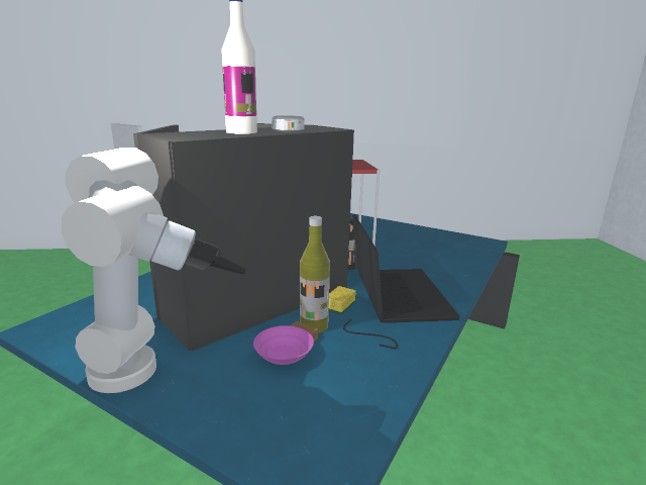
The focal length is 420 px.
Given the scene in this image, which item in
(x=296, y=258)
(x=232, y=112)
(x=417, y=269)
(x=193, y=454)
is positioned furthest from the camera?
(x=417, y=269)

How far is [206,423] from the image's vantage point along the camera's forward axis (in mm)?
791

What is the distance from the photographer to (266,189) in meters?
1.02

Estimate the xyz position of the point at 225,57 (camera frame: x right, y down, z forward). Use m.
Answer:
(-0.222, -0.422, 0.961)

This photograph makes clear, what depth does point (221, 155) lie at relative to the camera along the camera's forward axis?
0.92 metres

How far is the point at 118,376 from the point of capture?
0.86 metres

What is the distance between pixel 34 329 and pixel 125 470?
0.98 m

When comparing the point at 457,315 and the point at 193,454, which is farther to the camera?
the point at 457,315

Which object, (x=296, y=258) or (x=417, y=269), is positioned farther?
(x=417, y=269)

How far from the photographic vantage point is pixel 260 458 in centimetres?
72.1

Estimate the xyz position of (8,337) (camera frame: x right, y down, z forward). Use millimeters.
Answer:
(-777, 236, 1041)

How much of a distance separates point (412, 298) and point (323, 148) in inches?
20.25

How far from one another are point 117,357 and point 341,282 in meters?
0.67

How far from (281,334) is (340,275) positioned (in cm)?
32.3

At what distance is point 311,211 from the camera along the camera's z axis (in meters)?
1.14

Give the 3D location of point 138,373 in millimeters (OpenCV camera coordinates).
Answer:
(-383, 272, 876)

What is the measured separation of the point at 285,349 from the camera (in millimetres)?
1016

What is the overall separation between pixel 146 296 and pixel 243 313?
0.37 metres

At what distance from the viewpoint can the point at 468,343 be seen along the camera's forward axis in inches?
105.56

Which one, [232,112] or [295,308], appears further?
[295,308]

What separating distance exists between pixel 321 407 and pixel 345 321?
0.34m

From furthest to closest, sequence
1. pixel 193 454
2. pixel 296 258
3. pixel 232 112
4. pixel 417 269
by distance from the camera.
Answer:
pixel 417 269
pixel 296 258
pixel 232 112
pixel 193 454

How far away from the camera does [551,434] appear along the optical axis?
6.479ft
